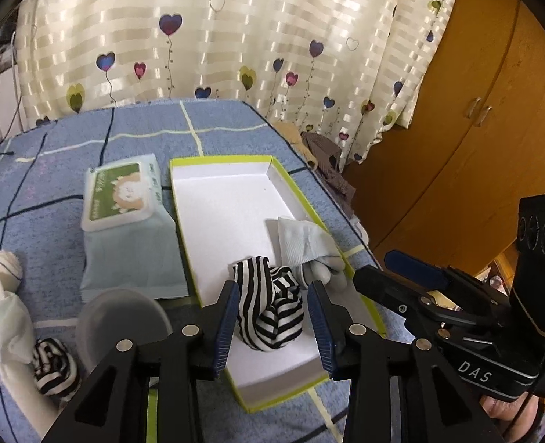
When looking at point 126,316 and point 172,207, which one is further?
point 172,207

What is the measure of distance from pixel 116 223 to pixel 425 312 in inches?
8.06

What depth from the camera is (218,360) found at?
0.067 m

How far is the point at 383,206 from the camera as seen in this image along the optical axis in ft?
3.108

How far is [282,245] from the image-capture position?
0.235m

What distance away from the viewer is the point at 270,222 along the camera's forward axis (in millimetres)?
280

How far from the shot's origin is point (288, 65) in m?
0.576

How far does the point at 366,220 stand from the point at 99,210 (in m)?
1.090

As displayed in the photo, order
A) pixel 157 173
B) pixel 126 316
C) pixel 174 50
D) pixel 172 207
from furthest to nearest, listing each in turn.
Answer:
pixel 174 50, pixel 172 207, pixel 157 173, pixel 126 316

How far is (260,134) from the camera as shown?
41.8 centimetres

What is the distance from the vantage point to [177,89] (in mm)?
504

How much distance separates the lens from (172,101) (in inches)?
17.72

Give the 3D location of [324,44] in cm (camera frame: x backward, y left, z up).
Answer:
(-57.8, -17.5, 60.2)

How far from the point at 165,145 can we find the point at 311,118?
65.5cm

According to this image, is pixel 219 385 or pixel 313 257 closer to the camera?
pixel 219 385

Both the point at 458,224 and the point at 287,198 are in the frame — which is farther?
the point at 458,224

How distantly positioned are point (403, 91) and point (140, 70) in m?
0.878

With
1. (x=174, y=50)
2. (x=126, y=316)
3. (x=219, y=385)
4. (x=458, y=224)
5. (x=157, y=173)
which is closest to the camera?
(x=126, y=316)

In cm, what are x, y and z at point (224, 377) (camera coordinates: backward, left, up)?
(-15.0, 3.9, -12.7)

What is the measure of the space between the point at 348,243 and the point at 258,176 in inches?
6.41

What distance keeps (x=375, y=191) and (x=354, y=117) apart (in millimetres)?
361

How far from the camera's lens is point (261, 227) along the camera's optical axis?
270mm

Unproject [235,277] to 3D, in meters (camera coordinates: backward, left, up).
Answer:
(-0.203, 0.034, -0.051)
